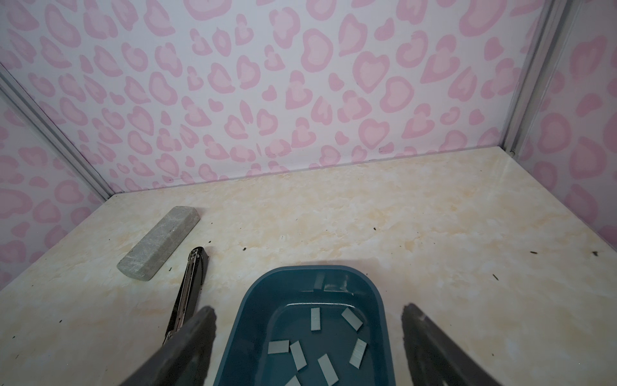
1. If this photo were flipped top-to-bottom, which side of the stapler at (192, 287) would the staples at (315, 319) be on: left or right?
Right
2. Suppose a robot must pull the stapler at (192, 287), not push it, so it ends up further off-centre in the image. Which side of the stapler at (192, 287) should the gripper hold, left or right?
Left
